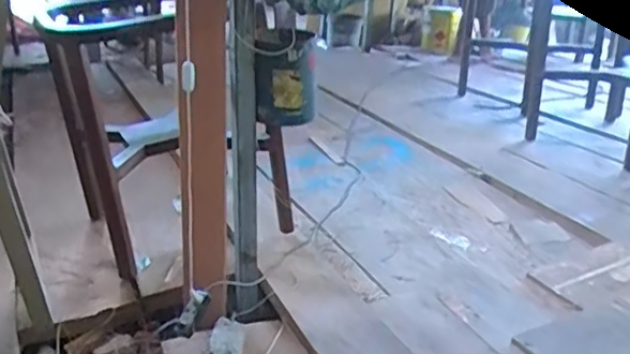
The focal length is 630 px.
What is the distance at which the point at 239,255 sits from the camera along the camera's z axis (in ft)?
5.385

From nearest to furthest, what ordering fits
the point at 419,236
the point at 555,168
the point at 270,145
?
1. the point at 270,145
2. the point at 419,236
3. the point at 555,168

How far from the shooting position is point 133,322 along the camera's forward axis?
5.469 feet

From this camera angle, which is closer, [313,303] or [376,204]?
[313,303]

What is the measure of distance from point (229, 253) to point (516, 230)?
1.009 metres

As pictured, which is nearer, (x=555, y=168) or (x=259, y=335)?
(x=259, y=335)

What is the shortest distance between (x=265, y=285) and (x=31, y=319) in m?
0.588

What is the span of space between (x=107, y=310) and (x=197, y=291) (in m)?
0.384

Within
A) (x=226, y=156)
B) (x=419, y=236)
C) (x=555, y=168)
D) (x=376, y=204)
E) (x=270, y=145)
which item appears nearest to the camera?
(x=226, y=156)

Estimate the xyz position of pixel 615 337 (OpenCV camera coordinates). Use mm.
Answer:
(717, 382, 1508)

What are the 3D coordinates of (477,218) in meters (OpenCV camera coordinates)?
(0.559, 0.142, 2.175)

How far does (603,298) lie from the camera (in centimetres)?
165.9

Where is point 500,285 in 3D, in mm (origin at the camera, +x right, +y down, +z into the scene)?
(517, 303, 1758)

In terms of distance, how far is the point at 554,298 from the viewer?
1689mm

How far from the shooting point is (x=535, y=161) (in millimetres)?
2607

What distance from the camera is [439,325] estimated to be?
1571mm

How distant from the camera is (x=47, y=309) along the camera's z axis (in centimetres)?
158.3

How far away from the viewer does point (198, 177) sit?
59.13 inches

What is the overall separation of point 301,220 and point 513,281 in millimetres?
695

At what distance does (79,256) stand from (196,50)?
816 mm

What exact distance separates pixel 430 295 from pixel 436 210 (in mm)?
588

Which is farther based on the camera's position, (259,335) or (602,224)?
(602,224)

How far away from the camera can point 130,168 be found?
1759mm
